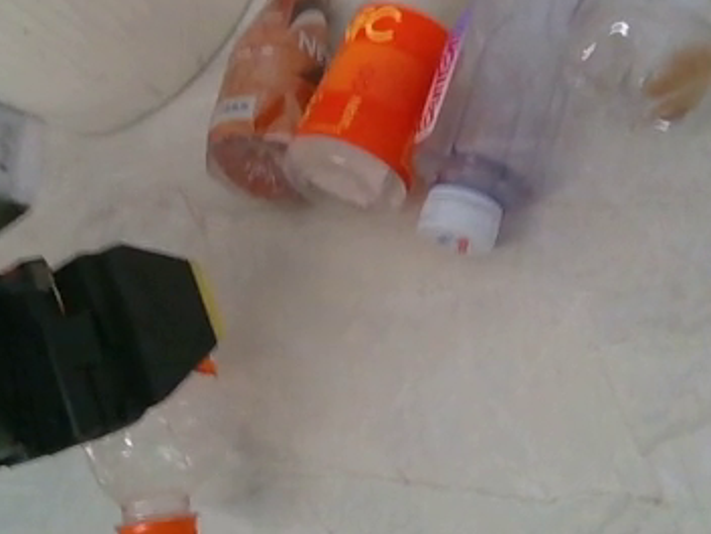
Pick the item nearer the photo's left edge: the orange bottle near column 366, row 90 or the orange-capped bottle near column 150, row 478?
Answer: the orange-capped bottle
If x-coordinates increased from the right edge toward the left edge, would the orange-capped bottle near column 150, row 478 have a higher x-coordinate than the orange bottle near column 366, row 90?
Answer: yes
